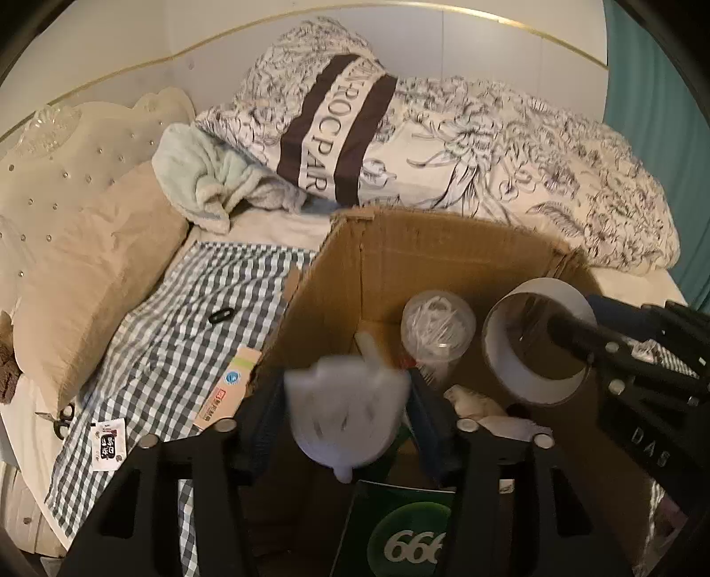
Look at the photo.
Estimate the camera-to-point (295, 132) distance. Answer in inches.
14 inches
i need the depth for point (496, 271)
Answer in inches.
9 inches
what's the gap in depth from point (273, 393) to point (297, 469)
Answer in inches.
3 inches
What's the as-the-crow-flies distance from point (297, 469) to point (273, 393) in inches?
4 inches
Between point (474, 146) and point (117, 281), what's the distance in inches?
22 inches
